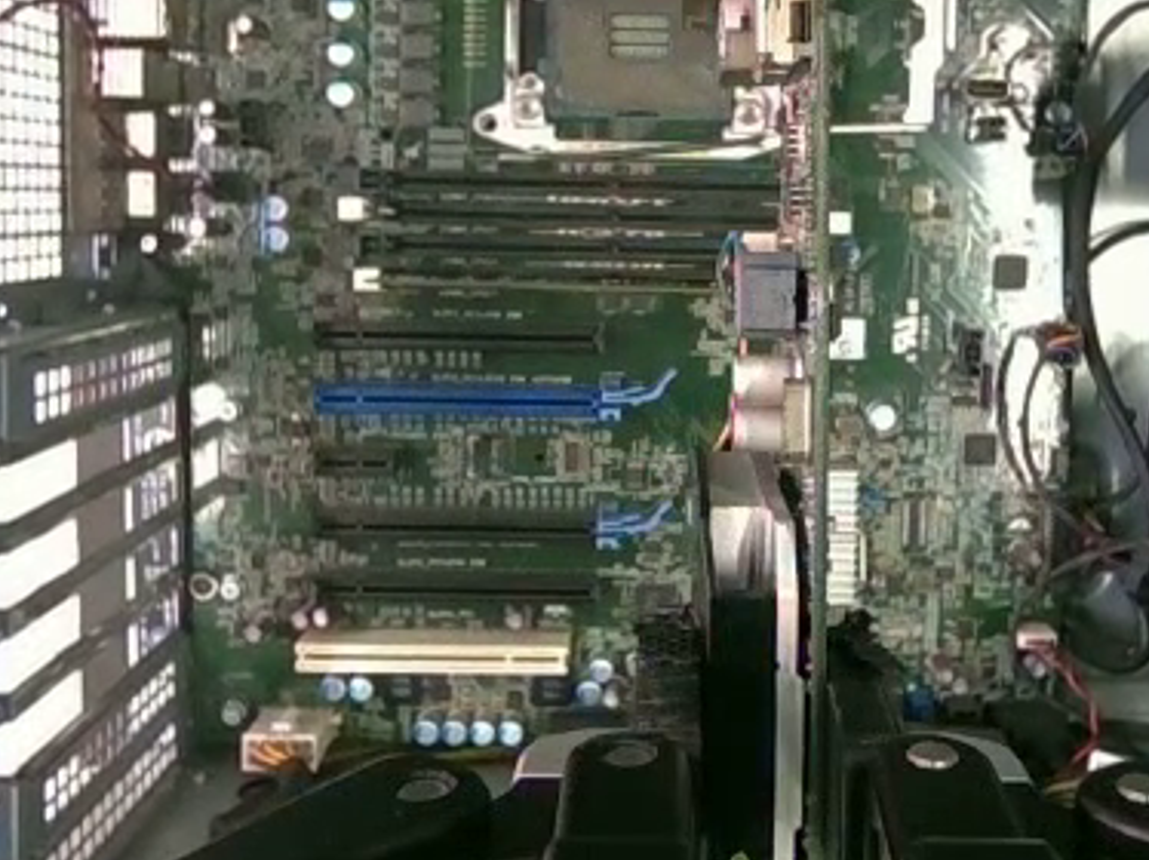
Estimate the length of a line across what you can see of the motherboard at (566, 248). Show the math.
True size ≈ 29.3 cm
Endpoints: (124, 248), (1058, 248)
Size in pixels = 1058 − 124 = 934 px
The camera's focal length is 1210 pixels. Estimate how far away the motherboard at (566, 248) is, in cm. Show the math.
Depth = focal length × true size / size in pixels = 1210 × 29.3 / 934 = 38.0 cm
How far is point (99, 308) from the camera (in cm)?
35.2
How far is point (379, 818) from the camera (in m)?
0.096
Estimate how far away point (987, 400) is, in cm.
39.2
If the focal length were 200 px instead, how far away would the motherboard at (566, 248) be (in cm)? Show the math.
Depth = focal length × true size / size in pixels = 200 × 29.3 / 934 = 6.3 cm
